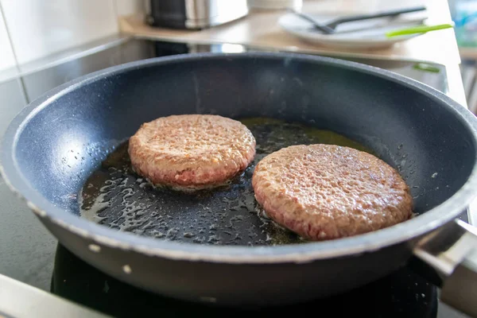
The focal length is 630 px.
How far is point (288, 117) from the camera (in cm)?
86.1
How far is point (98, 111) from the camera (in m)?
0.780
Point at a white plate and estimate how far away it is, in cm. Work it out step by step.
Location: (350, 31)
Edges: (278, 23), (420, 34)
Apparent span = √((420 − 278)² + (34 − 23)²) = 142 px
Physical span ≈ 23.7 cm
Depth = focal length × physical span / apparent span = 630 × 23.7 / 142 = 105.1 cm
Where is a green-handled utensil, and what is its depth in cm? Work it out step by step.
Location: (417, 29)
Edges: (385, 34), (453, 25)
Apparent span = √((453 − 385)² + (34 − 25)²) = 69 px
Physical span ≈ 10.3 cm
Depth = focal length × physical span / apparent span = 630 × 10.3 / 69 = 94.0 cm
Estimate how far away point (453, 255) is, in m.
0.535
